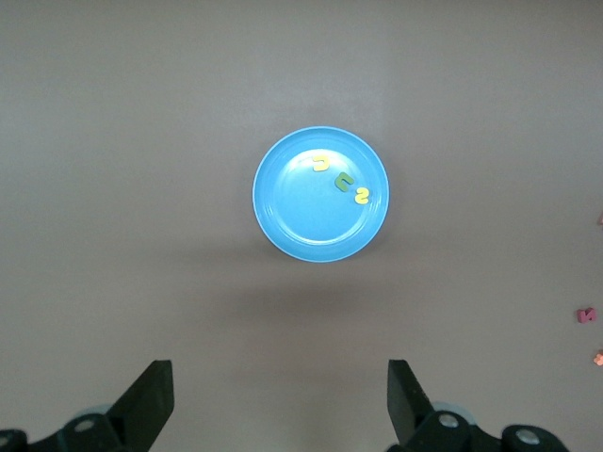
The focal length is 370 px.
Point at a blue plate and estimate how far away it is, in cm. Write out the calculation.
Pixel: (321, 188)
Edges: (252, 194), (388, 194)
Apparent size = 388 − 252 = 136 px
Physical size ≈ 19.7 cm
Distance from the camera = focal length × physical size ÷ apparent size = 370 × 19.7 ÷ 136 = 53.6 cm
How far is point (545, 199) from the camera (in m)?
0.557
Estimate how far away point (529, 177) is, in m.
0.552
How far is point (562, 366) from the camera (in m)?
0.603
